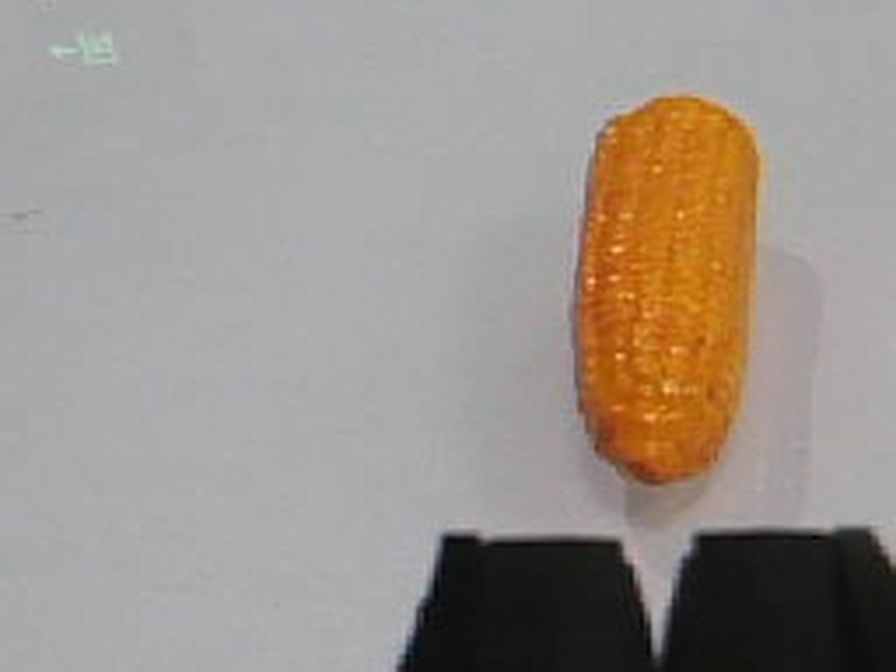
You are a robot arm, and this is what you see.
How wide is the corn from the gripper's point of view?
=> around 41 millimeters
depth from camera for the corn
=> around 396 millimeters
